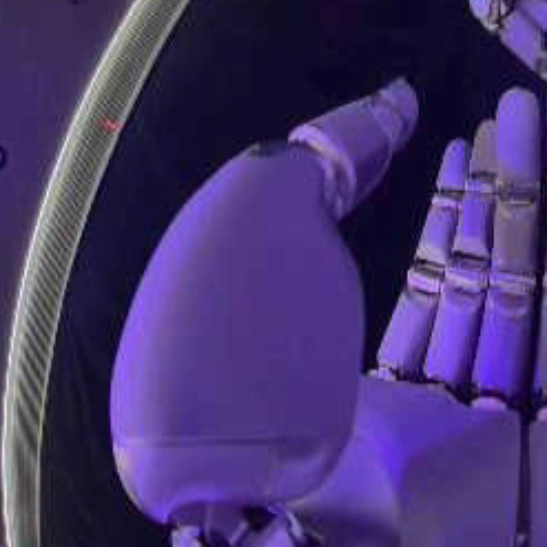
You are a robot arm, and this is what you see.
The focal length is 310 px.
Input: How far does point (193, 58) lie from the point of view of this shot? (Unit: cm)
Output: 109.9 centimetres or so.
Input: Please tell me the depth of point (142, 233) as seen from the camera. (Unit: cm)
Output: Estimated at 106.2 centimetres.
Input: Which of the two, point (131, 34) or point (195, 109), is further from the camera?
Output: Point (131, 34), I'd say.
